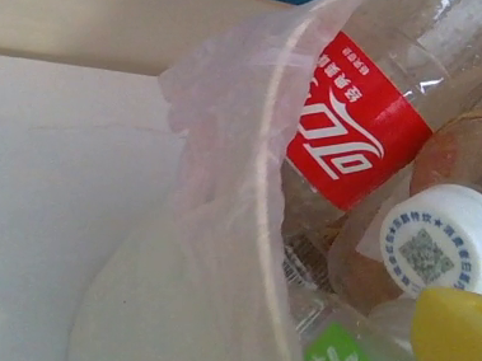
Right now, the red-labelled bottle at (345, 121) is 0.112 m from the gripper tips.
